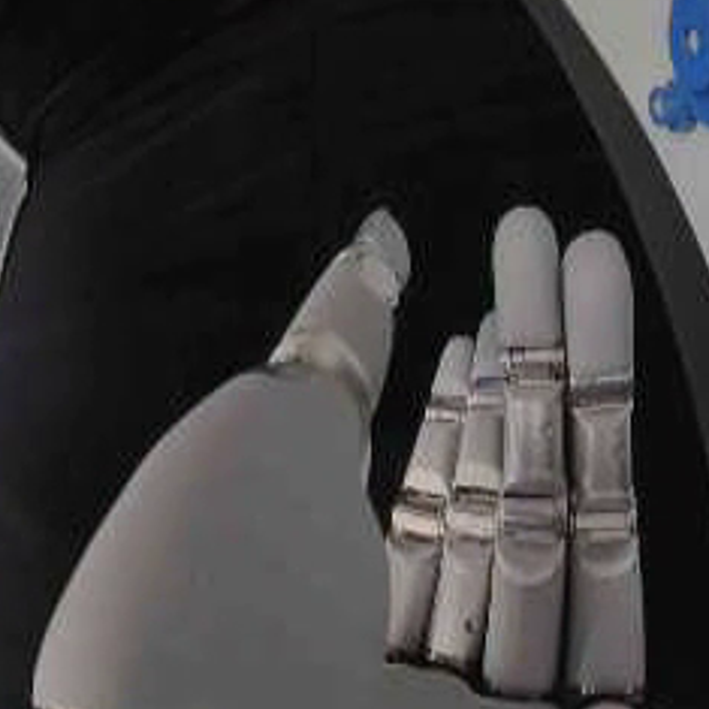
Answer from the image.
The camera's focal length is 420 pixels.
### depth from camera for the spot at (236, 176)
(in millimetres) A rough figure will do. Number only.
975

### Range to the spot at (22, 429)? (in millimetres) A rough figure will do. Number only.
836

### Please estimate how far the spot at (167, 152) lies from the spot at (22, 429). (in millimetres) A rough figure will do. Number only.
748

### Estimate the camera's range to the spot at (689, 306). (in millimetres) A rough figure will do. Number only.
185

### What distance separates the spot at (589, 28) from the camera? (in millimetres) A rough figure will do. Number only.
231

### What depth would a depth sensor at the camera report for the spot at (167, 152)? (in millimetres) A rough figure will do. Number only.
1131

